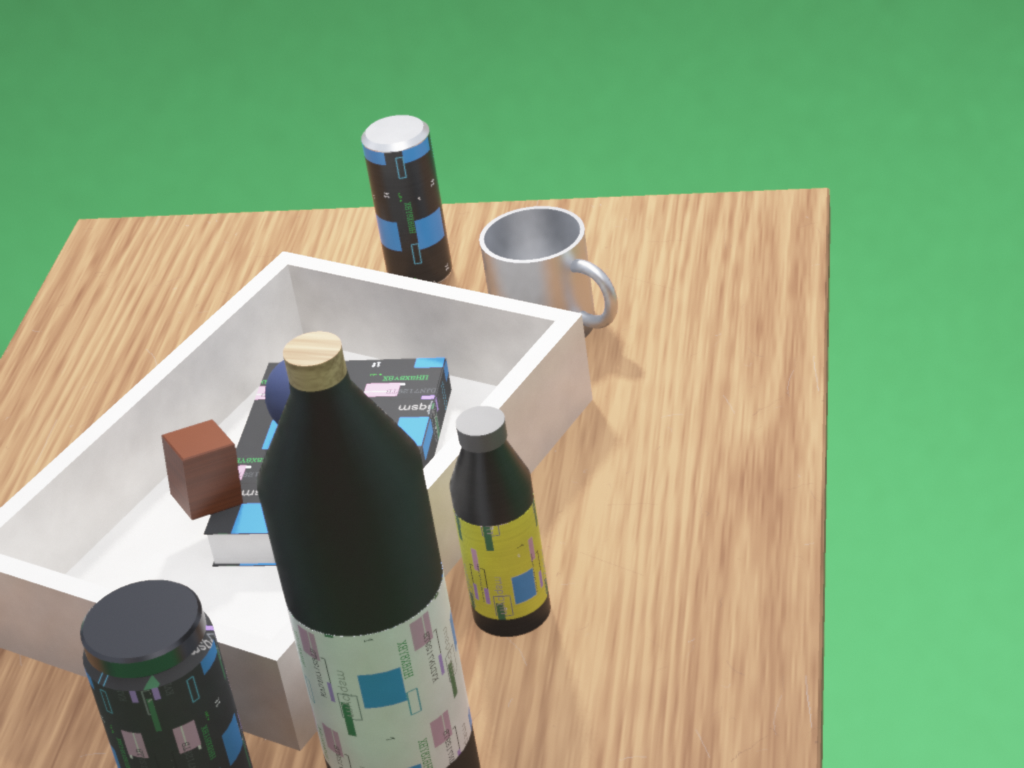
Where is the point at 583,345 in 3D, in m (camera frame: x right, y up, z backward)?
(0.051, 0.027, -1.488)

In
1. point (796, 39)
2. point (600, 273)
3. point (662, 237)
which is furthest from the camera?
point (796, 39)

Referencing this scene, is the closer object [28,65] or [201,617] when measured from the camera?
[201,617]

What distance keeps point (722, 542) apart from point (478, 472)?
0.202m

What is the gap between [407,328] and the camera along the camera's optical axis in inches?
61.23

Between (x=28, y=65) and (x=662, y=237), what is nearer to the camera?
(x=662, y=237)

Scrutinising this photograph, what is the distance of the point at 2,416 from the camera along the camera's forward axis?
159.7cm

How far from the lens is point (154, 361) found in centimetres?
163.3

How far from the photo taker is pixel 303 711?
4.126 ft

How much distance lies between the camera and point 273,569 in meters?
1.402

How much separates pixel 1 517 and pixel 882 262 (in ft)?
7.032

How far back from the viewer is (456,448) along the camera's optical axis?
1366 millimetres

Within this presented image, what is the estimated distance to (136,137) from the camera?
395.3 centimetres

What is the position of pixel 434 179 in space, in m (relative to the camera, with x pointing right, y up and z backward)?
(-0.060, 0.159, -1.625)

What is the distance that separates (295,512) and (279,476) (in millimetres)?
21

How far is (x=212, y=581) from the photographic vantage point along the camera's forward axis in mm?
1400

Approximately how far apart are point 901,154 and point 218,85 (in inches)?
53.67

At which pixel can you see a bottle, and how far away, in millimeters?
(498, 527), 1271 millimeters
